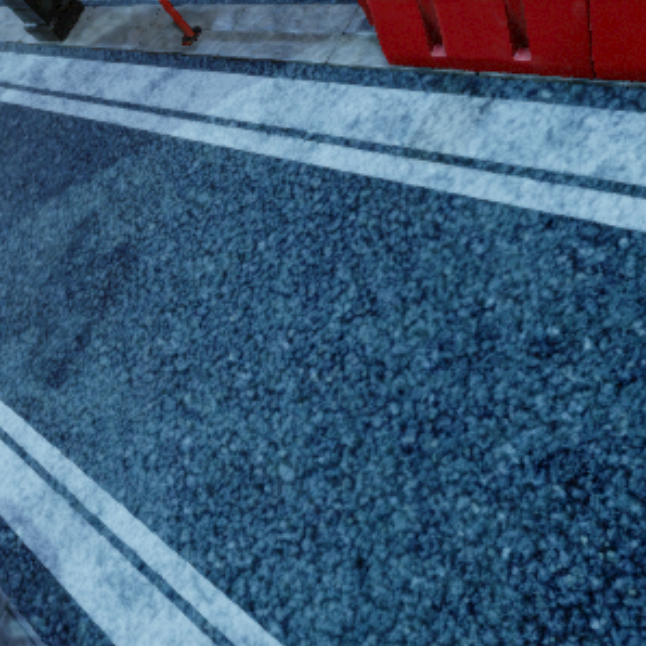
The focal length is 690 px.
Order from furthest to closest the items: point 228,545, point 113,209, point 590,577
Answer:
point 113,209
point 228,545
point 590,577

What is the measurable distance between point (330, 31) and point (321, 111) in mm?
775

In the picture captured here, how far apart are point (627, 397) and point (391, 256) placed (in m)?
1.55

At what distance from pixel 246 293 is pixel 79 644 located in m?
2.64

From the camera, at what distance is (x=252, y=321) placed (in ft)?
15.8

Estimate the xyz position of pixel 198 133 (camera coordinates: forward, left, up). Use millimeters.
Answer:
(5935, 1109, 1640)

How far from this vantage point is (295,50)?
18.9 ft

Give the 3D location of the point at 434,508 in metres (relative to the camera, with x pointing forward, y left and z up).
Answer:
(3.80, -0.54, -0.97)

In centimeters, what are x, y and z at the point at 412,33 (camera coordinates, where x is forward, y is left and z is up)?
(481, -53, 189)

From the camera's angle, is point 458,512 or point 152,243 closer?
point 458,512

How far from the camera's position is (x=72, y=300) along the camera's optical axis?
5.80m

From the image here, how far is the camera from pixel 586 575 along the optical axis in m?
3.41

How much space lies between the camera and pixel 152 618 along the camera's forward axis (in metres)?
4.19

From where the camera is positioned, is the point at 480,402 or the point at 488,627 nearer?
the point at 488,627

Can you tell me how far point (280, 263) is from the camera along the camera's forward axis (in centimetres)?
493

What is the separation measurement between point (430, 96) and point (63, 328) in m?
3.40

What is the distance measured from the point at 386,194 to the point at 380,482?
191 cm

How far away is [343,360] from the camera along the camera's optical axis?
4.39m

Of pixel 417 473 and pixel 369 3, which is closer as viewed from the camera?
pixel 417 473

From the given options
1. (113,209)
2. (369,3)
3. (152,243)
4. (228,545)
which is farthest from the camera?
(113,209)

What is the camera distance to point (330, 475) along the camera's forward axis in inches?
162

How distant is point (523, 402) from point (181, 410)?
7.24 feet

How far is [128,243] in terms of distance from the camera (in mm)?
5756
